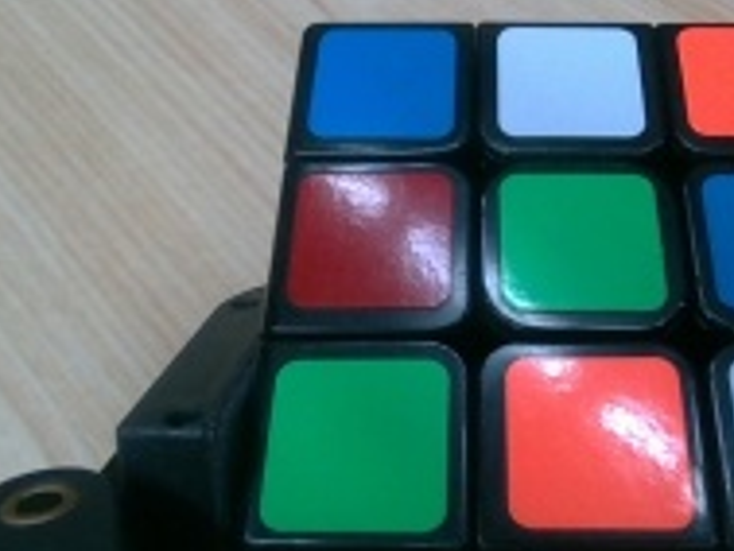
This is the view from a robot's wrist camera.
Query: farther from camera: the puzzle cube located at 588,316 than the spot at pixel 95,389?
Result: nope
